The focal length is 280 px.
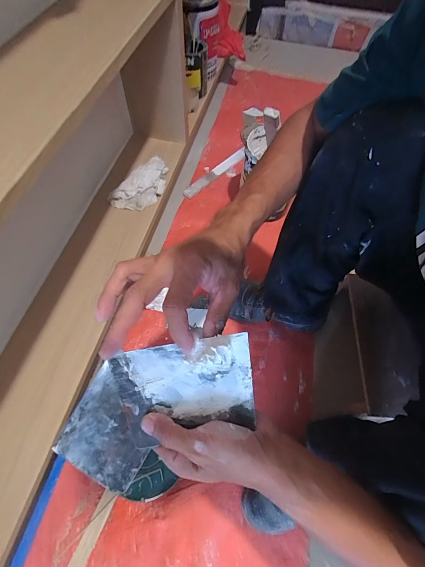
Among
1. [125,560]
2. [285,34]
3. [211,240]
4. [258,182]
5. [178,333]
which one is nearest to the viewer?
[178,333]

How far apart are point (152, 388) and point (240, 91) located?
135.8 cm

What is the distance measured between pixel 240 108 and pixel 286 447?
1.274 meters

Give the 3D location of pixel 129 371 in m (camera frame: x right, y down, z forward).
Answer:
(-0.082, 0.086, 0.277)

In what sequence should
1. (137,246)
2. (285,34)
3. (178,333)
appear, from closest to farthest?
(178,333) → (137,246) → (285,34)

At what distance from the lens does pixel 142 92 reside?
82.0cm

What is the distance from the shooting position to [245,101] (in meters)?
1.195

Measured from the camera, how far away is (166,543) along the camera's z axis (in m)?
0.493

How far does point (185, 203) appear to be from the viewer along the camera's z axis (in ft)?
2.882

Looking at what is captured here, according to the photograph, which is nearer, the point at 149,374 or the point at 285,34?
the point at 149,374

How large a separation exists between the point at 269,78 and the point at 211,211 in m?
0.907

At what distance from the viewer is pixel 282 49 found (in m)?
1.441

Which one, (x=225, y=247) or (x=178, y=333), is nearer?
(x=178, y=333)

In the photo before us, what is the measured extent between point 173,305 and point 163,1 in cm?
59.1

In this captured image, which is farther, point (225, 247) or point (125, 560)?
point (125, 560)

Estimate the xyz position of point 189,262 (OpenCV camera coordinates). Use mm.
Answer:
(-20, -19, 246)

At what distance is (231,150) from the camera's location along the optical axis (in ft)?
3.382

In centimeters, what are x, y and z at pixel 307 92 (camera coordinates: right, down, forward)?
(43.2, -86.3, 127.5)

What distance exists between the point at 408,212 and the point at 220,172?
741mm

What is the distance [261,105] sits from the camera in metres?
1.202

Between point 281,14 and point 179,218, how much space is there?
4.527 ft

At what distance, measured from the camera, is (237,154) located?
100.5 cm

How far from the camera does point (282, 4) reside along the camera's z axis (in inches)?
54.97
